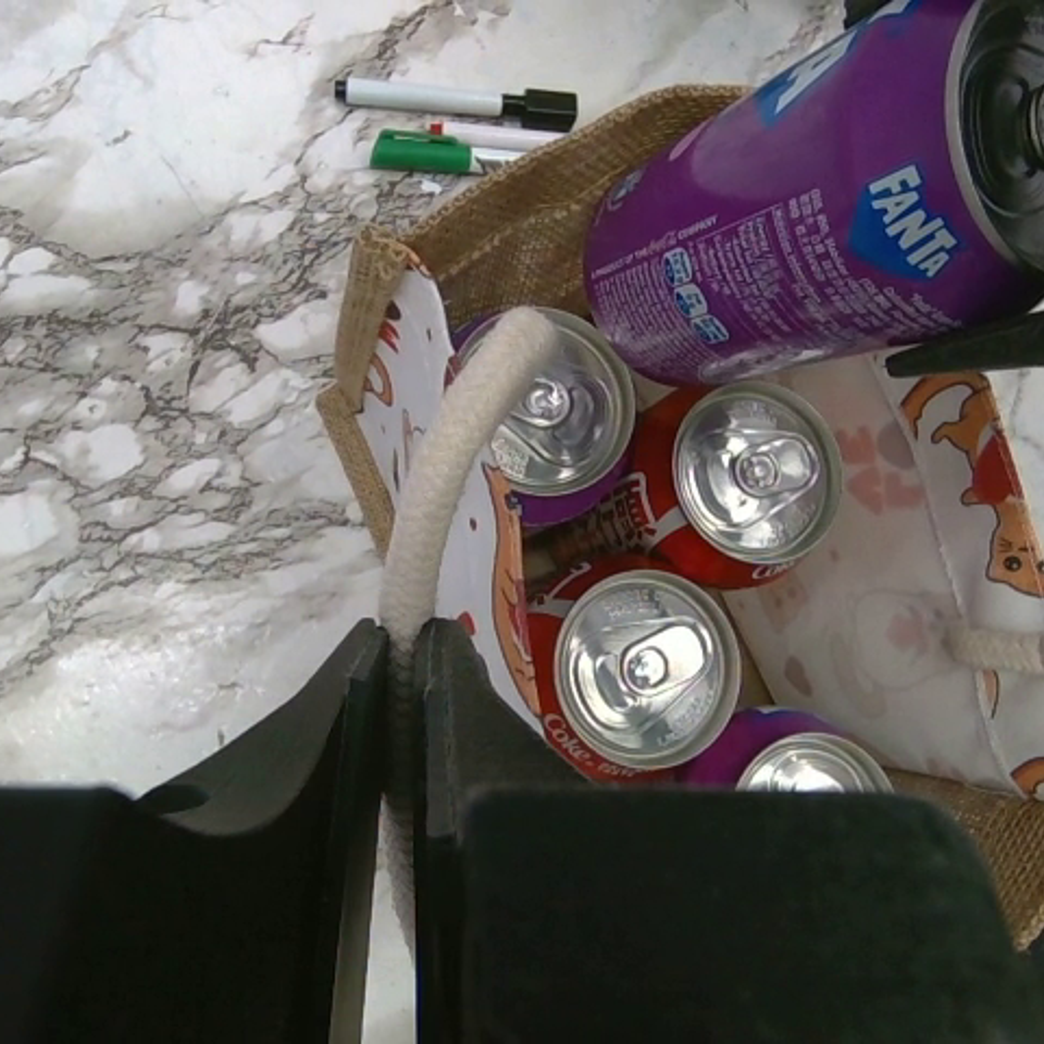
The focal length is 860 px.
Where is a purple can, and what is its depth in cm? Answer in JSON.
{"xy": [562, 444], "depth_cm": 23.6}
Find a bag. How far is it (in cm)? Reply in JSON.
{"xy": [494, 251], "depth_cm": 22.2}
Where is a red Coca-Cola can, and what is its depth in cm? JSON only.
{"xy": [727, 494], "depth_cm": 24.2}
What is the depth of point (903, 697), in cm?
26.6
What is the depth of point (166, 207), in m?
0.341
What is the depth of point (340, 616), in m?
0.333
